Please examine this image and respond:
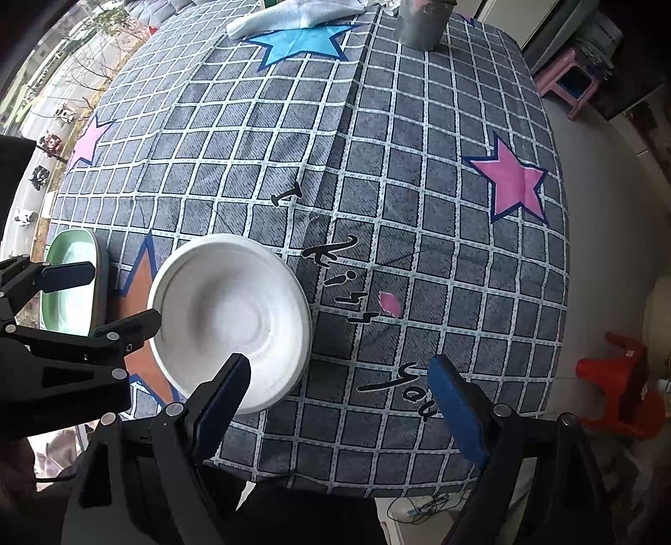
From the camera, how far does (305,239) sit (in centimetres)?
21.7

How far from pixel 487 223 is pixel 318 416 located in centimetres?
24.9

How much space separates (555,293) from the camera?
0.215 m

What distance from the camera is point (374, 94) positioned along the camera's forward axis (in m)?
0.232

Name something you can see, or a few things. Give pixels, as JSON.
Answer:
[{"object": "grey metal cup", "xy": [424, 25]}, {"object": "red stool", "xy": [620, 390]}, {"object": "folded light-blue cloth", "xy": [293, 16]}]

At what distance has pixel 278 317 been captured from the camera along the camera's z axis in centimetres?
20.4

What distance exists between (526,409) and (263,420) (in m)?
0.282

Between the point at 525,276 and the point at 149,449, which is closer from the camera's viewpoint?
the point at 149,449

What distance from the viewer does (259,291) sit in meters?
0.206

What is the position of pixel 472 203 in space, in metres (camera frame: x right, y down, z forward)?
(0.136, -0.084, 0.227)

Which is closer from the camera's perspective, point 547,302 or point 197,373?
point 197,373

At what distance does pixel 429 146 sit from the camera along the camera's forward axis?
0.230 metres

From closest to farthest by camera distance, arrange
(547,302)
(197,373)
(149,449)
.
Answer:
(149,449)
(197,373)
(547,302)

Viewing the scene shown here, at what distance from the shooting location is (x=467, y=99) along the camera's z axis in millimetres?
235

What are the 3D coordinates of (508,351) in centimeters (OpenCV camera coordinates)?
(17.3, 6.7, 21.4)

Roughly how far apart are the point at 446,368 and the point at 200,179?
26.8cm

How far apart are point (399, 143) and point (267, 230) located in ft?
0.517

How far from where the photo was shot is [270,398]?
0.541 feet
